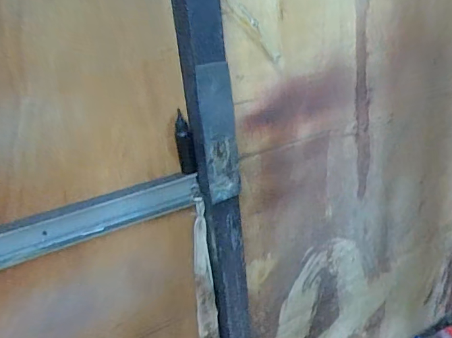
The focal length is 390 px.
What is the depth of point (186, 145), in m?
0.844
